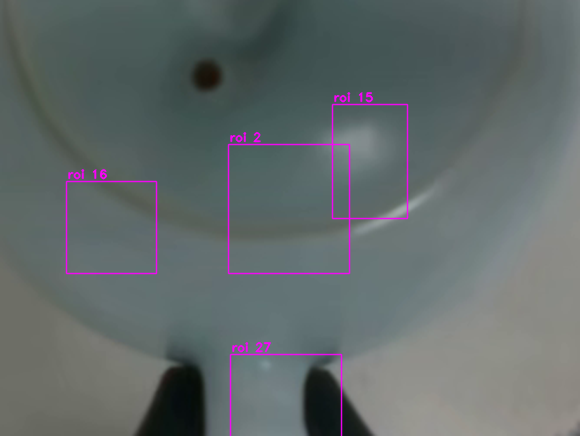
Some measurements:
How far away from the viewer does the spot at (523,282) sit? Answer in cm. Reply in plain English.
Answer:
Along the camera's viewing axis, the spot at (523,282) is 21.3 centimetres out.
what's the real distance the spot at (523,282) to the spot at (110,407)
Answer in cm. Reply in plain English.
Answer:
Taking depth into account, the spot at (523,282) and the spot at (110,407) are 8.6 centimetres apart.
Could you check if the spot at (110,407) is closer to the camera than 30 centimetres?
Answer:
Yes
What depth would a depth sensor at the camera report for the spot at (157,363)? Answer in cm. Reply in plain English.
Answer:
The z-distance from the camera to the spot at (157,363) is 21.5 centimetres.
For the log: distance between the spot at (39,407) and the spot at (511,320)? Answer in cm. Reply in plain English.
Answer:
Straight-line distance, the spot at (39,407) to the spot at (511,320): 9.6 centimetres.
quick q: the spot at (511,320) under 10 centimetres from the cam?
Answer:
No
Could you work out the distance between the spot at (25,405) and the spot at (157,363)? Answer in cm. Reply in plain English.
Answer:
The distance separating the spot at (25,405) and the spot at (157,363) is roughly 2.8 centimetres.
